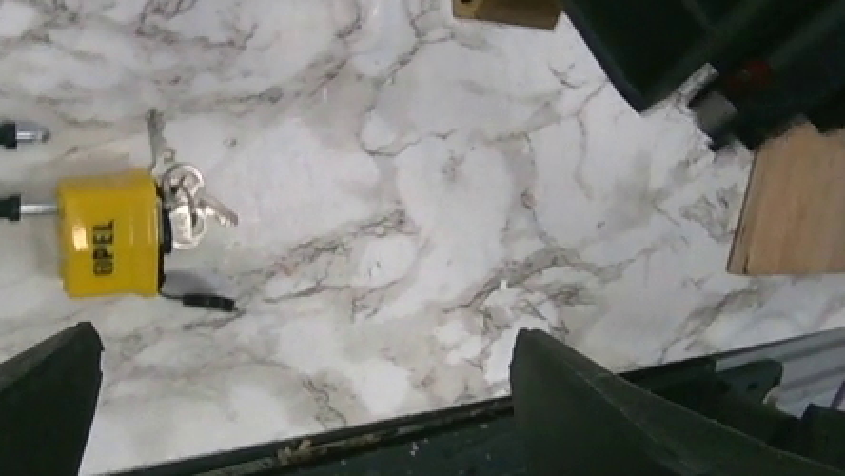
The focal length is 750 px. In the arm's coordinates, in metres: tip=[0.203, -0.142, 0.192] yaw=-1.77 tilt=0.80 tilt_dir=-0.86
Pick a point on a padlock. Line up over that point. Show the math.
Padlock: pixel (113, 223)
Spot straight below the gripper: (98, 212)
Offset right in the image ≈ 0.005 m
Offset up in the image ≈ -0.005 m
Image right, in the arm's axes = (cos(yaw), sin(yaw)) = (cos(-1.77), sin(-1.77)) = (-0.198, -0.980)
Image up, in the arm's axes = (-sin(yaw), cos(yaw)) = (0.980, -0.198)
Move = offset right × image right + offset up × image up = 0.005 × (-0.198, -0.980) + (-0.005) × (0.980, -0.198) = (-0.006, -0.004) m
New position = tip + move = (0.203, -0.142) + (-0.006, -0.004) = (0.197, -0.146) m
Length of the move = √((-0.006)² + (-0.004)²) = 0.007 m
Already lined up (within 0.02 m)? 0.007 < 0.02, so yes
